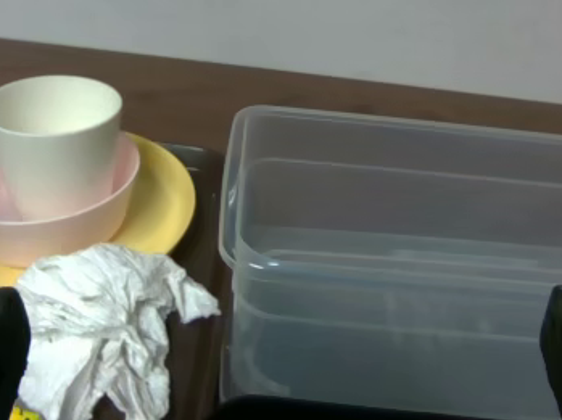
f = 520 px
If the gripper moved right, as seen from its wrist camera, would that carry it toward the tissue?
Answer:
No.
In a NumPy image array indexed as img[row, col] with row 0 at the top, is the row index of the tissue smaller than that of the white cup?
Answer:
No.
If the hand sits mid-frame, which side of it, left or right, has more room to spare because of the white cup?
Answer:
Right.
